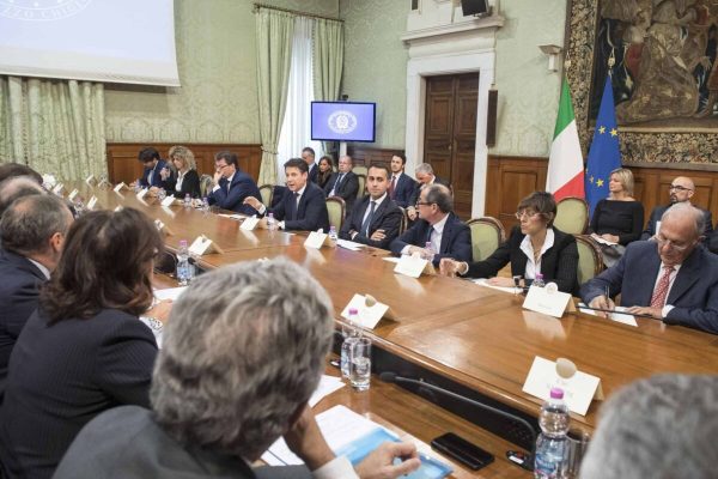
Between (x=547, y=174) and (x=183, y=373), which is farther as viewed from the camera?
(x=547, y=174)

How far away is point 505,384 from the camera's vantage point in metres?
1.49

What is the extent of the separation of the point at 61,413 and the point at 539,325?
4.95 feet

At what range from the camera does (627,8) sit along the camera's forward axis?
579 cm

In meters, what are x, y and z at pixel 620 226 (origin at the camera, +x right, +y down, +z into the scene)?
(2.36, -0.11, 5.08)

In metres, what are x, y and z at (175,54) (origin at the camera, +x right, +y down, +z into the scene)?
(-2.52, -2.54, 7.73)

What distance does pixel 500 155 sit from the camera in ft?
23.1

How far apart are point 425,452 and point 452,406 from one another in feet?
0.81

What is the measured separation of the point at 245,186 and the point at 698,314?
4.19 meters

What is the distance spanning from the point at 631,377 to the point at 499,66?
597cm

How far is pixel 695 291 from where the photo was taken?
2375 mm

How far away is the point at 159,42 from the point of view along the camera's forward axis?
754 centimetres

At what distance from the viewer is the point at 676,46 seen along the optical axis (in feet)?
18.1

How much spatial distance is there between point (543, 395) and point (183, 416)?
3.23 feet

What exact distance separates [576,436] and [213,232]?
2.98 metres

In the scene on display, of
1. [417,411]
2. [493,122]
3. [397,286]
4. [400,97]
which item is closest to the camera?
[417,411]

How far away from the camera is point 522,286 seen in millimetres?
2631

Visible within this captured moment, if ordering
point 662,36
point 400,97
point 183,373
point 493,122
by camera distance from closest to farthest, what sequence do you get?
point 183,373 → point 662,36 → point 493,122 → point 400,97

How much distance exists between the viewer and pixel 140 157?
23.8 ft

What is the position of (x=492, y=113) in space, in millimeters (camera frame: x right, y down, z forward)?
(1645, -1556, 6941)

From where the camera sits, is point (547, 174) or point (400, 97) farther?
point (400, 97)

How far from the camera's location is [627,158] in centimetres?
596

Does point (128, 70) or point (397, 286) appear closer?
point (397, 286)
